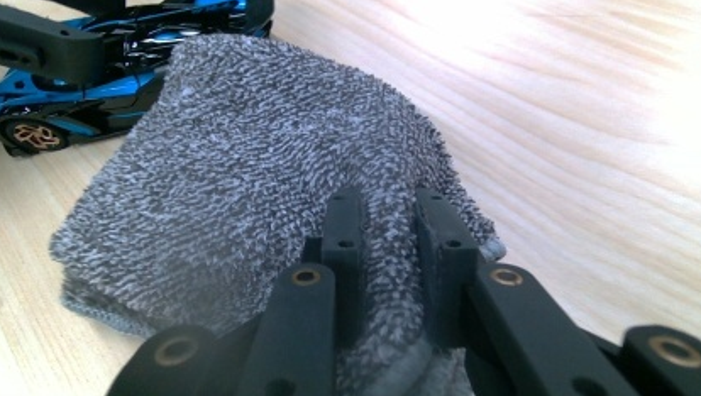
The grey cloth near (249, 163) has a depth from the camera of 9.5 cm.
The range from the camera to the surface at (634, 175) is 13.2 cm.
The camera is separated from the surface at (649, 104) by 14.5 cm.
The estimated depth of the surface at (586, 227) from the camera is 12.6 cm.
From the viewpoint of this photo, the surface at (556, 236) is 12.6 cm away.
